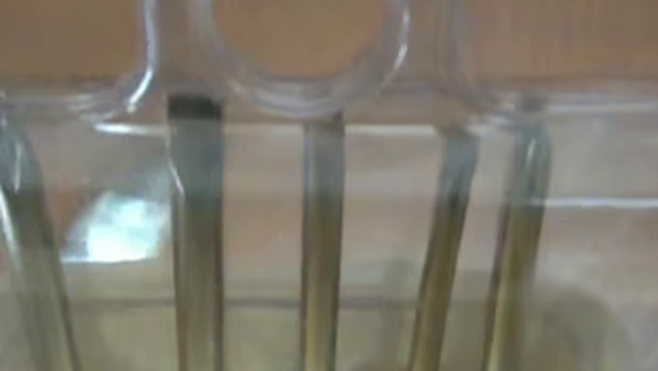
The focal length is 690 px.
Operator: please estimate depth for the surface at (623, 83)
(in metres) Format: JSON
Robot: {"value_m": 0.263}
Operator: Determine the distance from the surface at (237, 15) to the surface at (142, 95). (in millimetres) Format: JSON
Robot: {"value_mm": 45}
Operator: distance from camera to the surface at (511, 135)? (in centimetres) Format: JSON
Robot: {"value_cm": 26.3}
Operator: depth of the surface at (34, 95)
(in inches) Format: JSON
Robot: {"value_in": 9.7}
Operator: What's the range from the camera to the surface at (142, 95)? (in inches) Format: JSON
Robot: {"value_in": 9.8}
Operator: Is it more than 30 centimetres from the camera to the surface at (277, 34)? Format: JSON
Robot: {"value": false}
